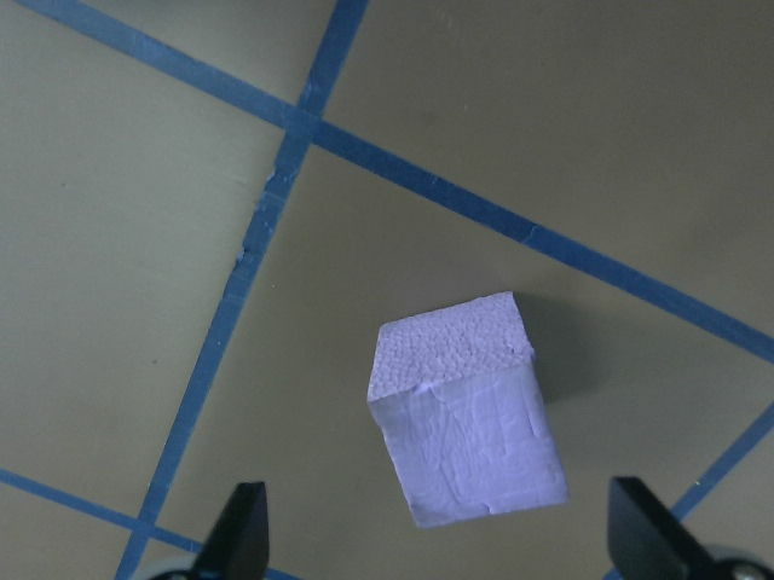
**Tell me how wide the block is.
(A) 3.7 centimeters (B) 5.5 centimeters**
B

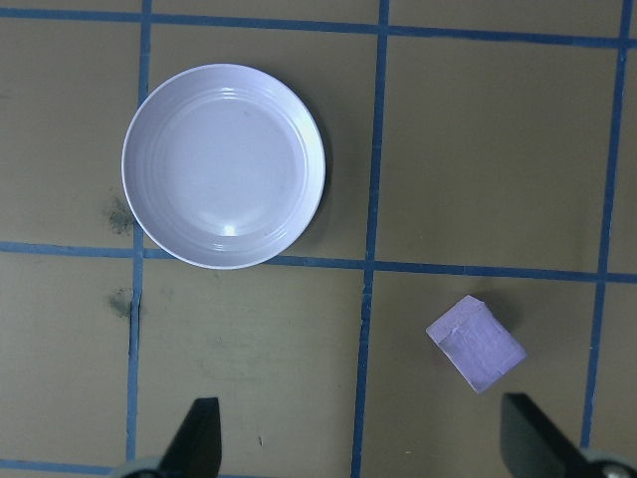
**Tell me how wide the purple block is.
(A) 5.4 centimeters (B) 2.5 centimeters (C) 3.7 centimeters (D) 1.7 centimeters**
A

